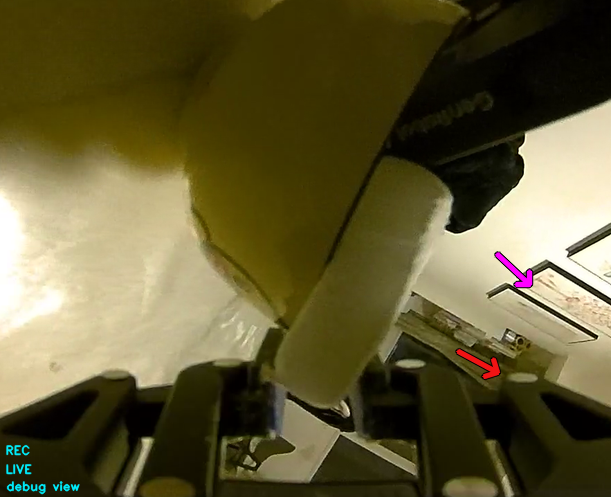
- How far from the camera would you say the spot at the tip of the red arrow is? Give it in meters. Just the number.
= 4.51
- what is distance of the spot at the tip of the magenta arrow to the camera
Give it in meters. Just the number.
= 2.72
